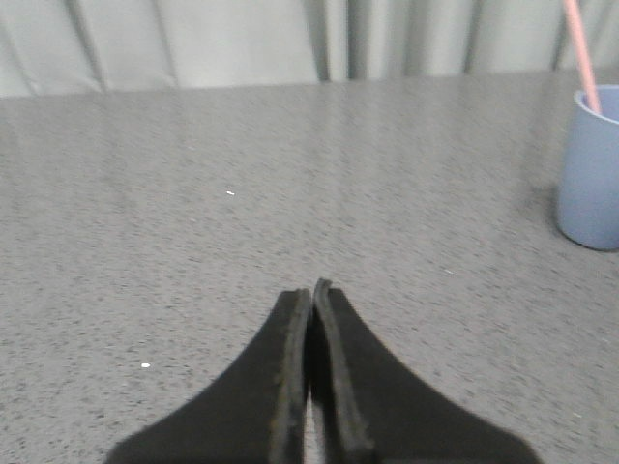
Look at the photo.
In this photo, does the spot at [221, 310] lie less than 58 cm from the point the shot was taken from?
yes
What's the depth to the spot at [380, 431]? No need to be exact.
6 cm
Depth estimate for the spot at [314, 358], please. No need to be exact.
11 cm
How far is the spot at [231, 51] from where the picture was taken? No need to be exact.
63 cm
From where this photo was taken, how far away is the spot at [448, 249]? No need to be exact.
37 cm
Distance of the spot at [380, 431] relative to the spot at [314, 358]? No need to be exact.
4 cm
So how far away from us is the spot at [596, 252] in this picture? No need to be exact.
36 cm
